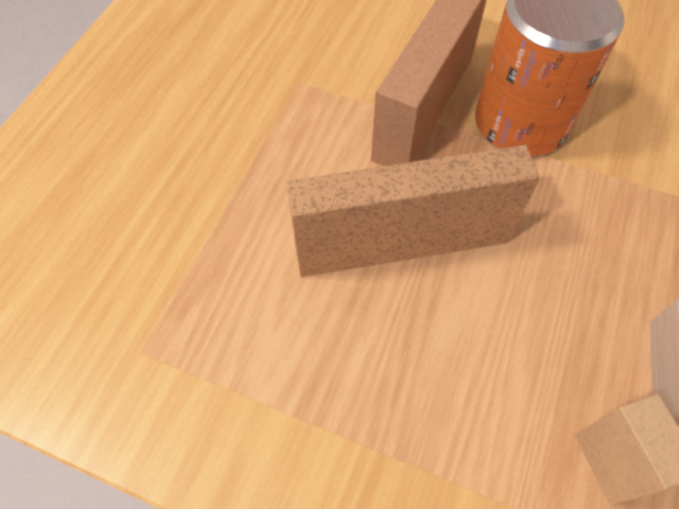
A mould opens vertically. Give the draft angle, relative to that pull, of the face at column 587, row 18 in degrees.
90

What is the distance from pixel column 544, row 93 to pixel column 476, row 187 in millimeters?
99

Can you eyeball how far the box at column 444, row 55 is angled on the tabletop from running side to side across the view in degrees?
63

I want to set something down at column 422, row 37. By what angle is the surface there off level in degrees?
0

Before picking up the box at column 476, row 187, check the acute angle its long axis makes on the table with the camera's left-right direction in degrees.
10

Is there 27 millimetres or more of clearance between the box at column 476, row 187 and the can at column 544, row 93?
yes

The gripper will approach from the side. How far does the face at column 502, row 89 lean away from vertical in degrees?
0

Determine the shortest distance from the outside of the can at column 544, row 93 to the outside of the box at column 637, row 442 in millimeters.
199

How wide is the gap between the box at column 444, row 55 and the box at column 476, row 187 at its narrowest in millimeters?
45

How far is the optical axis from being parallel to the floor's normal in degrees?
29

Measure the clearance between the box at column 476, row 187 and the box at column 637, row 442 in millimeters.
132

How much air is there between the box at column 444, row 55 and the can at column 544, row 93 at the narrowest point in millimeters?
23

